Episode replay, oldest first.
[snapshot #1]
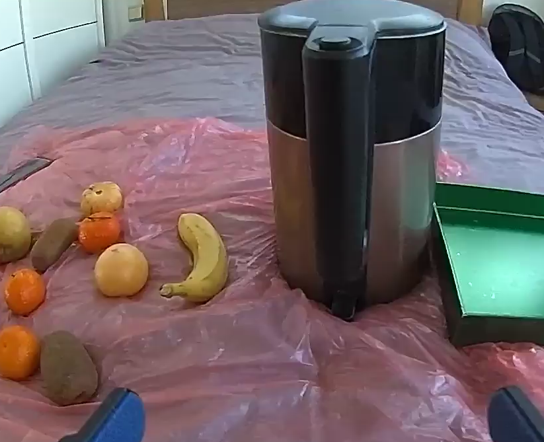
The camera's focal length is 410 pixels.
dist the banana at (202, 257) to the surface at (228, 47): 116.2 centimeters
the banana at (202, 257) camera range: 36.1 centimeters
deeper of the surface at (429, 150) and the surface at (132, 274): the surface at (132, 274)
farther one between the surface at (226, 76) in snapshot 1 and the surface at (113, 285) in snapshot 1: the surface at (226, 76) in snapshot 1
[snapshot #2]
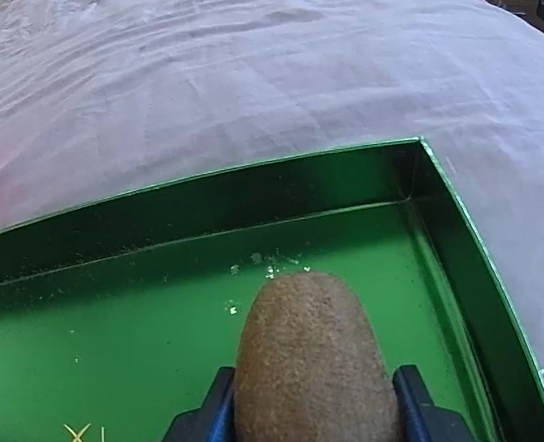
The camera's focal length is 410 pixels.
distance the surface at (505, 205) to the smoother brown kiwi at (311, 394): 12.1 centimeters
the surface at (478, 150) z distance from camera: 17.5 centimeters
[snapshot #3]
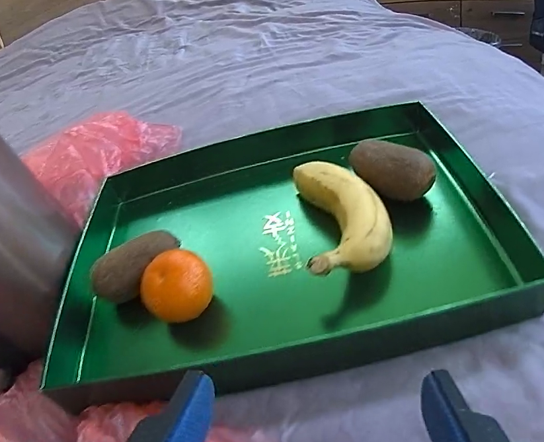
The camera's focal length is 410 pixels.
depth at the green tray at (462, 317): 18.1 centimeters
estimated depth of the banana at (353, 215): 24.3 centimeters
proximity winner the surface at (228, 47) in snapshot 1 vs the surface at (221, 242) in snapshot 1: the surface at (221, 242) in snapshot 1
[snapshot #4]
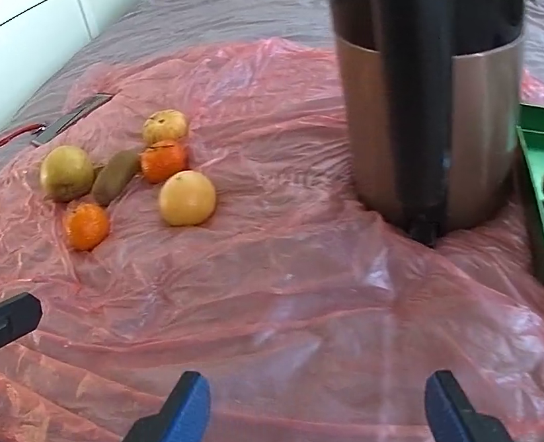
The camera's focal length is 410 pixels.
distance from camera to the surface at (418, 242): 26.8 centimeters
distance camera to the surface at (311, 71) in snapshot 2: 24.0 centimeters
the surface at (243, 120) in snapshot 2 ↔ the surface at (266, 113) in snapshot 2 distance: 1.2 centimeters
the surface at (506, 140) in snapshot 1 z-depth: 64.7 centimeters
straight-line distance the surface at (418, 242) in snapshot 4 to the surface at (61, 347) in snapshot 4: 27.4 centimeters
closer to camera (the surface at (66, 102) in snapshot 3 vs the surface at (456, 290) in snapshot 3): the surface at (456, 290) in snapshot 3
